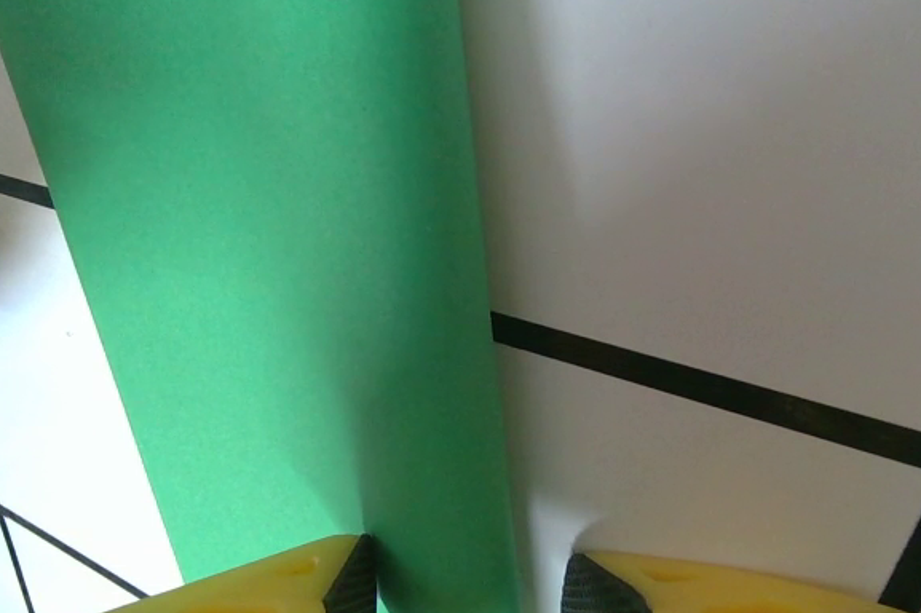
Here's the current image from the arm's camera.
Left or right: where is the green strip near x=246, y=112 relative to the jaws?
left

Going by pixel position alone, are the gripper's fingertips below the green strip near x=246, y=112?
yes

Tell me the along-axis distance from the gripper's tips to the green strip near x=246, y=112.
approx. 10 mm

